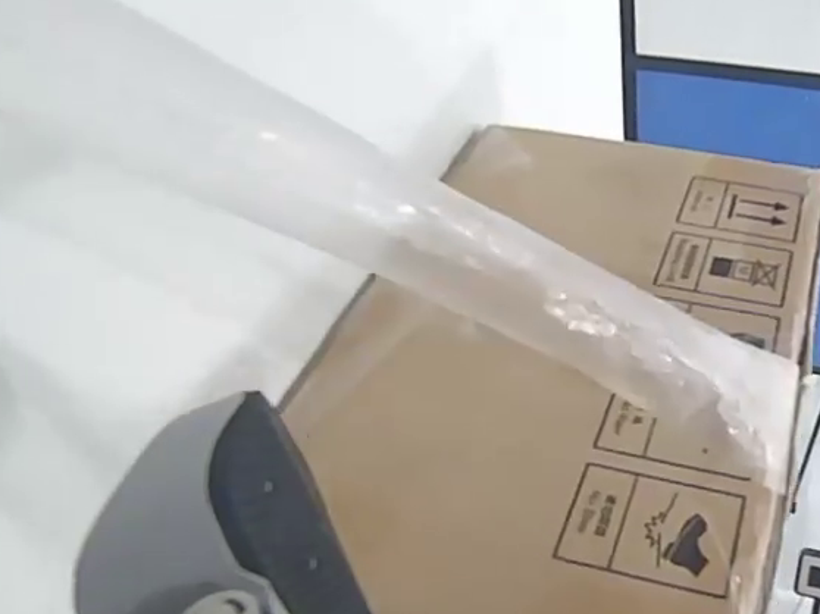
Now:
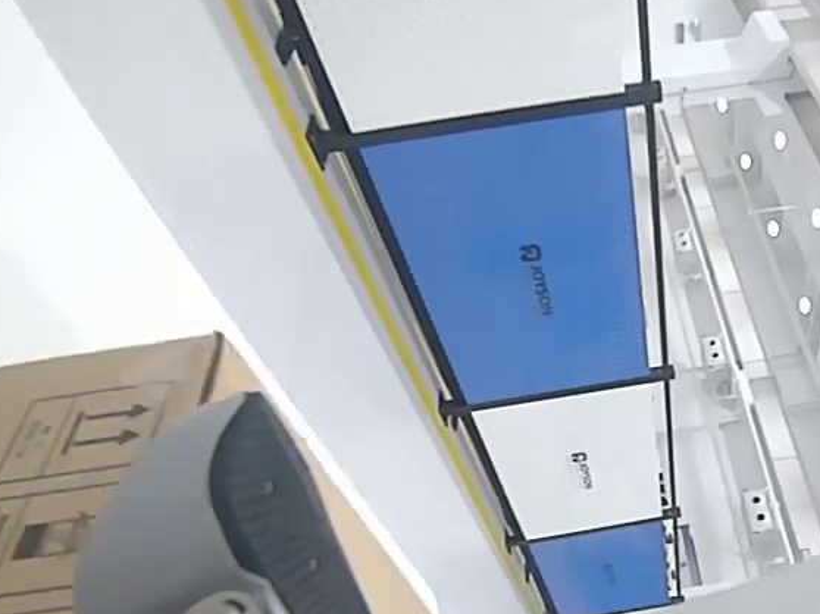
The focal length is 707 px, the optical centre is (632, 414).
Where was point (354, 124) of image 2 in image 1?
[641, 45]
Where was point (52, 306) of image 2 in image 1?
[566, 119]
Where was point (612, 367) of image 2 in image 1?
hidden
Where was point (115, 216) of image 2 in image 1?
[604, 63]
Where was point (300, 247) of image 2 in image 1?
hidden
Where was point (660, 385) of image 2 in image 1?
out of view
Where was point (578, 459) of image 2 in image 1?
hidden
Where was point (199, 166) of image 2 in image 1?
hidden
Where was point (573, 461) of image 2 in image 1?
hidden
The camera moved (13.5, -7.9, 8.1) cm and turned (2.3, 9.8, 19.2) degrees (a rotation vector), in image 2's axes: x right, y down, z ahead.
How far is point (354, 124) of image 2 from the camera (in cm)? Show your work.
Same point in image 1: (641, 45)
Lens distortion: small
Without the rotation = (641, 45) rotated by (-2.3, -9.8, -19.2) degrees = (403, 108)
Parallax in x = 403 - 354 = 49 px
Pixels from centre = 403 - 632 = -229 px
Depth = (focal length * move right - pixels from centre * move ahead) / parallax = (707 * 13.5 - (-229) * 8.1) / 49 = (9544.5 - (-1854.9)) / 49 = 11399.4 / 49 = 232.6 cm
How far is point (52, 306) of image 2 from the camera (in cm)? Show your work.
Same point in image 1: (566, 119)
Lens distortion: too large to triangulate
Estimated depth ≈ 36.4 cm
